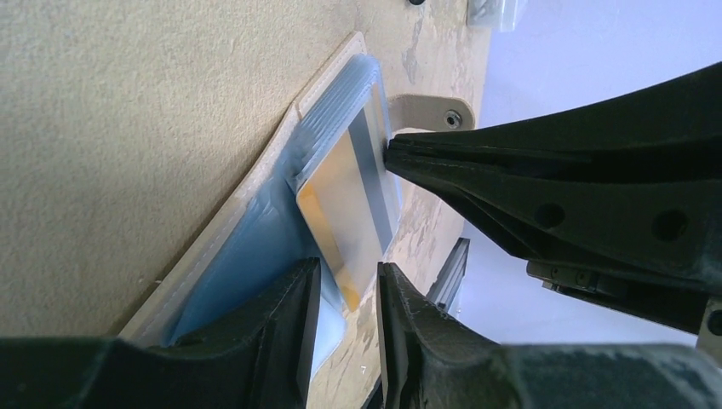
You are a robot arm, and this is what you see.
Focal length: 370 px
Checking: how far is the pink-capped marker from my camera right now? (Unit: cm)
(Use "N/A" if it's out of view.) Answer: N/A
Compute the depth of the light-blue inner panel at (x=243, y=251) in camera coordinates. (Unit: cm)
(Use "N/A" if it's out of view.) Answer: Depth: 11.1 centimetres.
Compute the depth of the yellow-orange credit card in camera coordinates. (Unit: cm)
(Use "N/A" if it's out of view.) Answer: Close to 14.8 centimetres.
